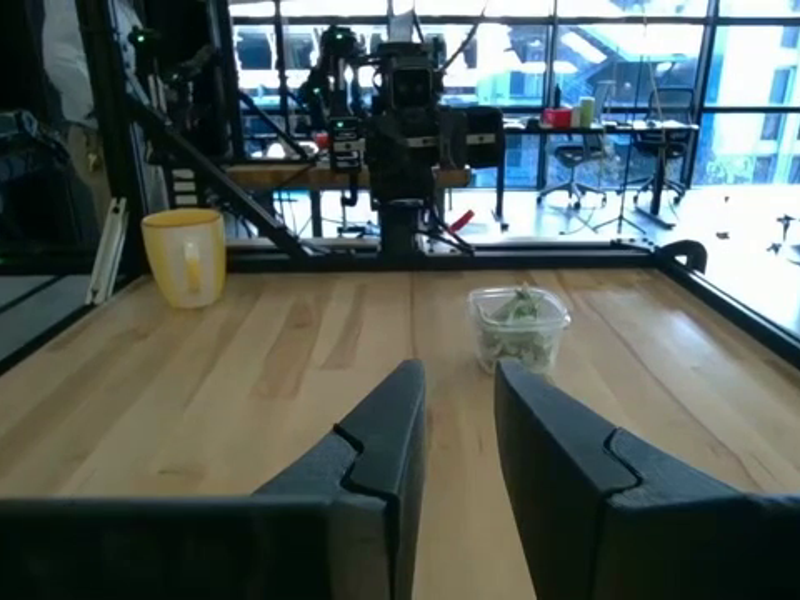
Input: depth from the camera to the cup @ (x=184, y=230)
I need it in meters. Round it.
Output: About 0.58 m from the camera.
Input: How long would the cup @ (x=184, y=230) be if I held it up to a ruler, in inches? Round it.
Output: I make the cup @ (x=184, y=230) about 5 in.
